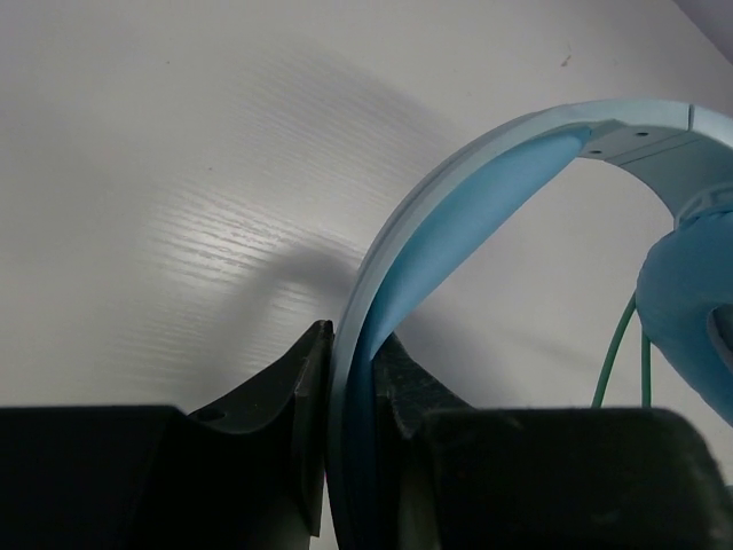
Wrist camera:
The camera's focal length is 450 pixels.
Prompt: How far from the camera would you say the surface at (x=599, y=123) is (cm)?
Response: 11.6 centimeters

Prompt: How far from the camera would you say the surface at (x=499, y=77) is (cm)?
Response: 31.3 centimeters

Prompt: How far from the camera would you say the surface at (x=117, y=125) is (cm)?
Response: 18.1 centimeters

